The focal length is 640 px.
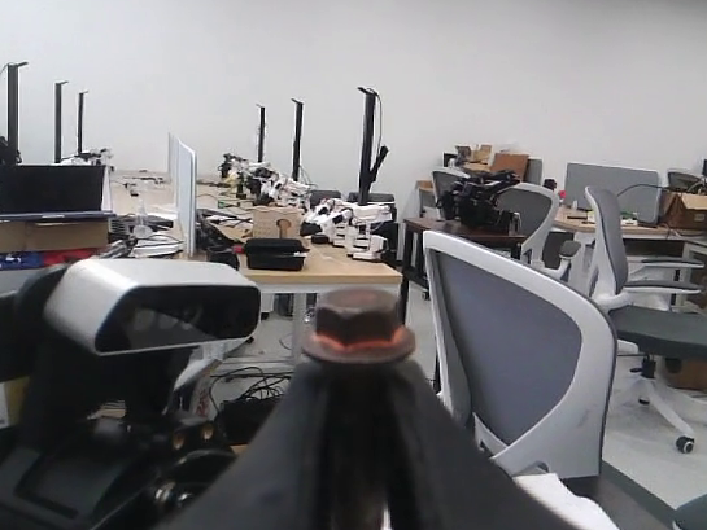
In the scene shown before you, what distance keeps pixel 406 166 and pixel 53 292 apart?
506.9cm

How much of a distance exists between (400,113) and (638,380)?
2.80 m

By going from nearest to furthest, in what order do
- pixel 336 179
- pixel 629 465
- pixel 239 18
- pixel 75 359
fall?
pixel 75 359, pixel 629 465, pixel 239 18, pixel 336 179

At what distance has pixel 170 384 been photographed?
0.23 metres

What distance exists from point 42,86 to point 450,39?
3006mm

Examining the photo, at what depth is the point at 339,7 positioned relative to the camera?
463.0 centimetres

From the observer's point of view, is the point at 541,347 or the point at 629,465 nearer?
the point at 541,347

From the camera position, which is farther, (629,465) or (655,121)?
(655,121)

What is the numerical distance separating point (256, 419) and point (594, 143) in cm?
439.6

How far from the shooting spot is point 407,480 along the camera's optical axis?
90mm

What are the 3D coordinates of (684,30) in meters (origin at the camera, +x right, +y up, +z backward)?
(2.884, 2.048, -5.482)

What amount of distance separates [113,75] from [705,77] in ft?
16.27

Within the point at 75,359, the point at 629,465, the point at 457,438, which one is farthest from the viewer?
the point at 629,465

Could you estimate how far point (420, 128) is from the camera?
5.05 m

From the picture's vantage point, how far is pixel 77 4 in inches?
162.59

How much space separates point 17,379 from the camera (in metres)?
0.21

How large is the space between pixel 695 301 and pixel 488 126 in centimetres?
229.9

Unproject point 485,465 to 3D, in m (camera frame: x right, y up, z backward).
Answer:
(0.017, -0.025, -0.083)

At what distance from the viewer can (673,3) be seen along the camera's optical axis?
17.733ft

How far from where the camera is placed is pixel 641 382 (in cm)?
298.4

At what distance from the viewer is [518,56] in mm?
5160

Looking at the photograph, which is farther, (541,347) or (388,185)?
(388,185)

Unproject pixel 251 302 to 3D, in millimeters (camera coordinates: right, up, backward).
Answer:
(-38, -14, -238)
